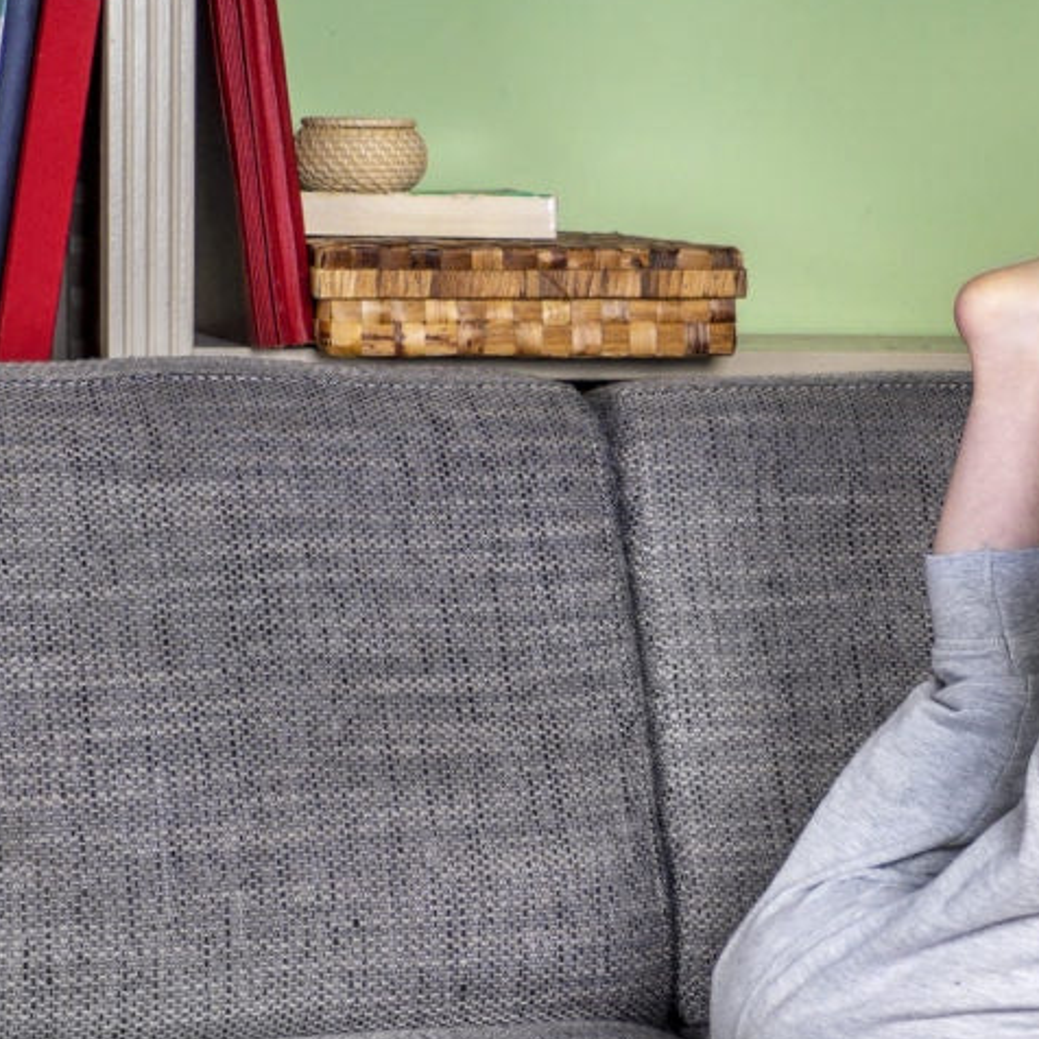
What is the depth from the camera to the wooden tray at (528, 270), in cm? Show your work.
Edges: (308, 270), (742, 264)
Real span parallel to the image plane ≈ 33.0 cm
Apparent span = √((742 - 308)² + (270 - 264)²) = 434 px
Focal length ≈ 2660 px
Depth = focal length · real span / apparent span = 2660 · 33.0 / 434 = 202.3 cm
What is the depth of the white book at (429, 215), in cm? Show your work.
Edges: (302, 215), (557, 215)
Real span parallel to the image plane ≈ 19.8 cm
Apparent span = 557 - 302 = 255 px
Depth = focal length · real span / apparent span = 2660 · 19.8 / 255 = 206.5 cm
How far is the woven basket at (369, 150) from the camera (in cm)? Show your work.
Edges: (295, 154), (428, 154)
Real span parallel to the image plane ≈ 10.3 cm
Apparent span = 428 - 295 = 133 px
Depth = focal length · real span / apparent span = 2660 · 10.3 / 133 = 206.0 cm
